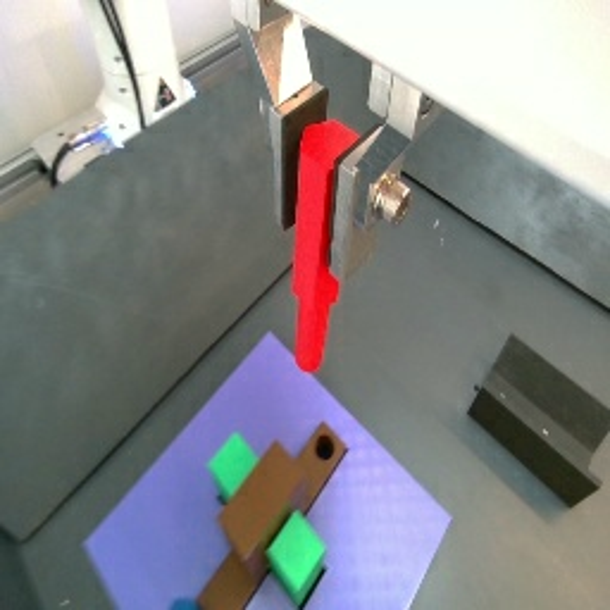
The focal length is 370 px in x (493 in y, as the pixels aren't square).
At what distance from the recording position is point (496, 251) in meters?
0.560

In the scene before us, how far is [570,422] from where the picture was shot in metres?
0.415

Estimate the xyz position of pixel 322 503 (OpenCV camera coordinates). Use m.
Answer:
(0.023, 0.134, 0.338)

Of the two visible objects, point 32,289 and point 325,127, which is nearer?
point 325,127

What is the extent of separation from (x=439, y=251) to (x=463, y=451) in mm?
237

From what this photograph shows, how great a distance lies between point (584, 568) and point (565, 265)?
0.991 feet

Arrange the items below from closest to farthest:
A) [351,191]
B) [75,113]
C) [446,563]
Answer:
1. [351,191]
2. [446,563]
3. [75,113]

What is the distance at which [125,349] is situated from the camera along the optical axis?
42.2cm

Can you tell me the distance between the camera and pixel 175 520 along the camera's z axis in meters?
0.332

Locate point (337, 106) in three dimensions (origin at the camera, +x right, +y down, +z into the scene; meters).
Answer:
(0.062, -0.239, 0.587)

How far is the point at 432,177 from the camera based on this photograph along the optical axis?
0.617 m

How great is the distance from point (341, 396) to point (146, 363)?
232 millimetres

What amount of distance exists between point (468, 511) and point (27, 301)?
0.476 metres

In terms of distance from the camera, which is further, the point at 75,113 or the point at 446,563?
the point at 75,113

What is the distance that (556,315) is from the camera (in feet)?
1.649

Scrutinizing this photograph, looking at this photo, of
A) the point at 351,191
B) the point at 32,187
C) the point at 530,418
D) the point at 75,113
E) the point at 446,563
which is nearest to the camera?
the point at 351,191

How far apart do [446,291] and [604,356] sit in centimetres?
19.9

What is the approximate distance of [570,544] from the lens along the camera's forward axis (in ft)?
1.210

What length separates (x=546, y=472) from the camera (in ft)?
1.266

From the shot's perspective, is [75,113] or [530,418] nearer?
[530,418]

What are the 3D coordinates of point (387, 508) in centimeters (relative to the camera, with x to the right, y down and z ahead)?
(8.1, 13.6, 33.5)

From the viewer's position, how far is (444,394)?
0.449 metres

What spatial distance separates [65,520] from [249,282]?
0.287 meters
